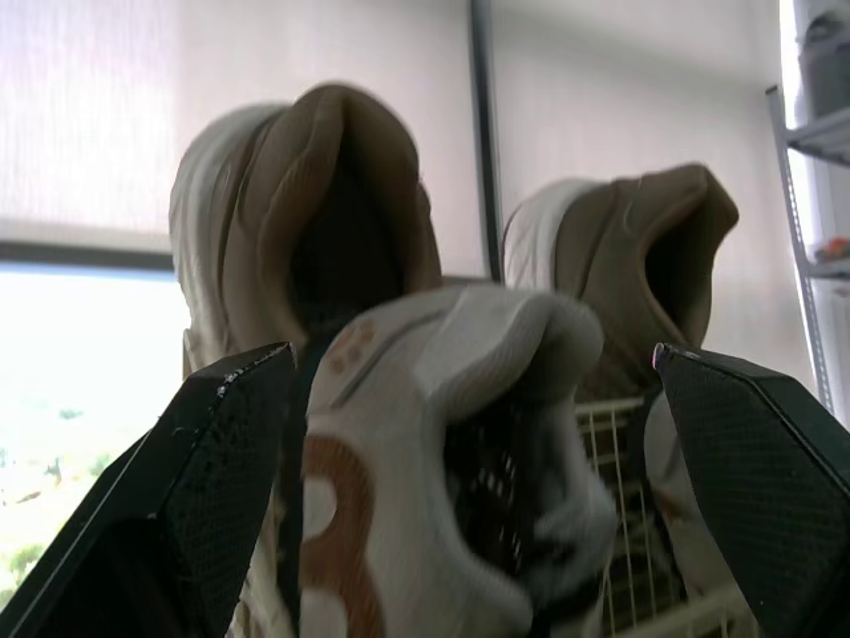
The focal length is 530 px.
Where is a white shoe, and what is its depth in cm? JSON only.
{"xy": [456, 378], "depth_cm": 9.1}
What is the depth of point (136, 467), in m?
0.062
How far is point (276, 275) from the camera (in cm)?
15.3
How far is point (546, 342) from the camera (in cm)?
10.5
